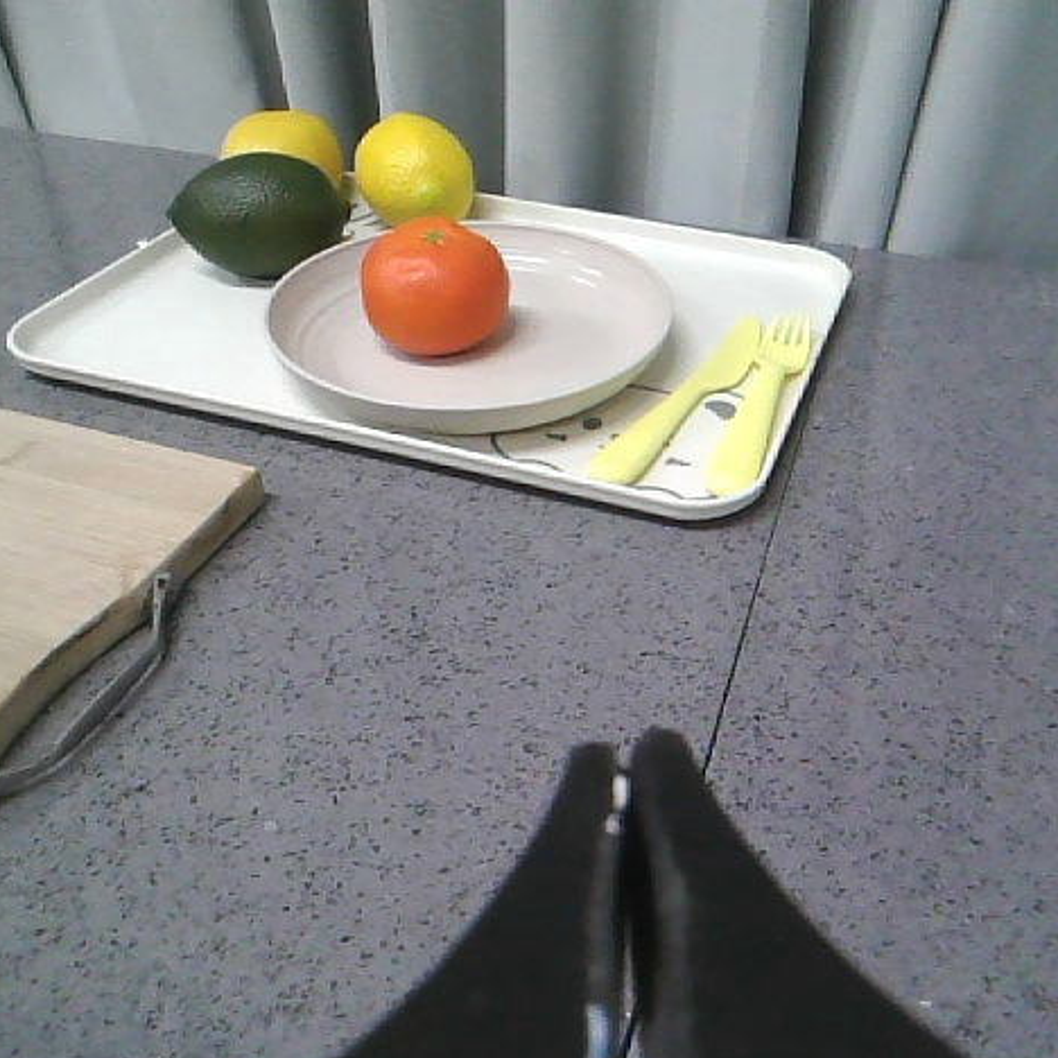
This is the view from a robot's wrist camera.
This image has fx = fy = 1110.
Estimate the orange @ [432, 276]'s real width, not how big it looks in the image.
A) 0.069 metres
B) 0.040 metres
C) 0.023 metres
A)
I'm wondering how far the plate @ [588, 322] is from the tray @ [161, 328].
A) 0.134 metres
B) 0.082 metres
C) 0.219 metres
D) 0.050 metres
C)
